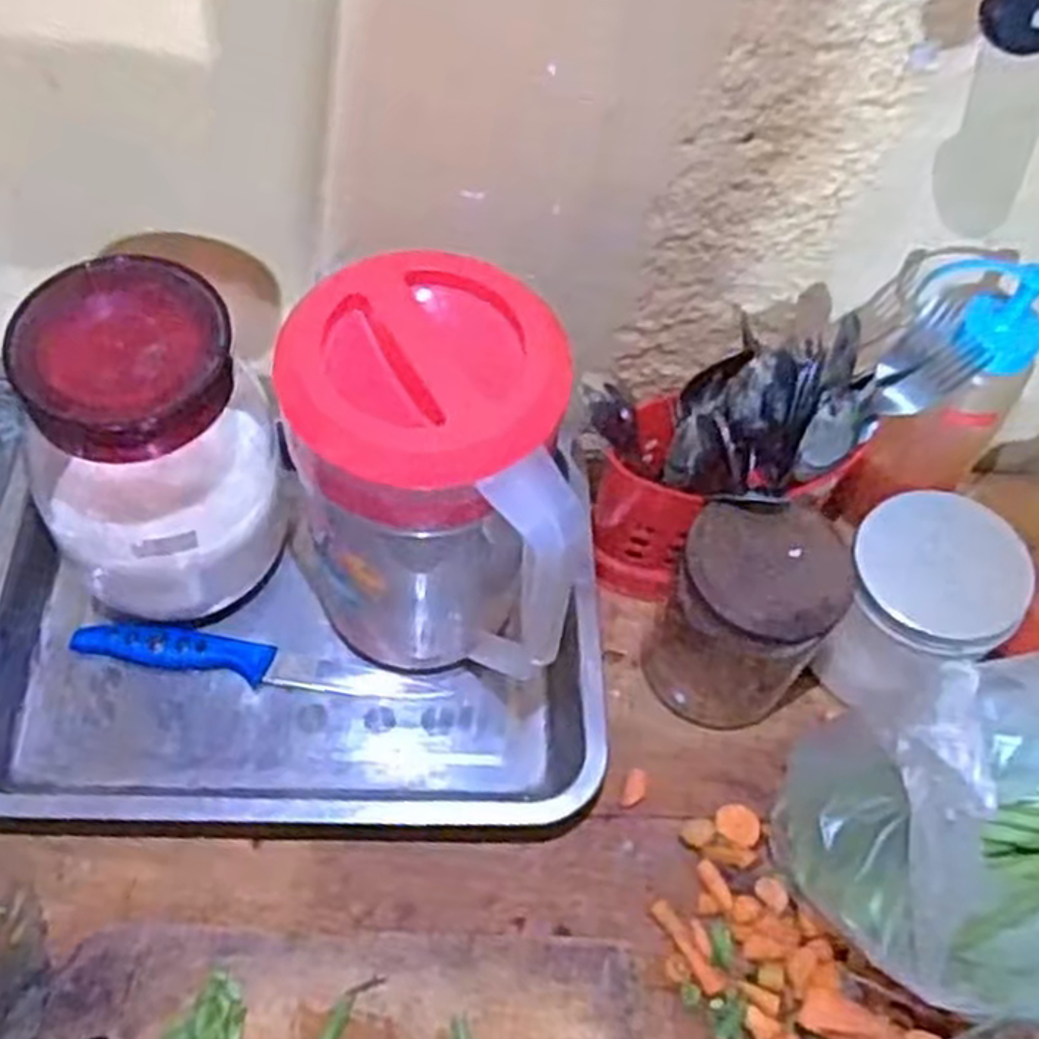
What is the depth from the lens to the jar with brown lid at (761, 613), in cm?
57.1
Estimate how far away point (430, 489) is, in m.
0.48
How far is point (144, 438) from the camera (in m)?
0.52
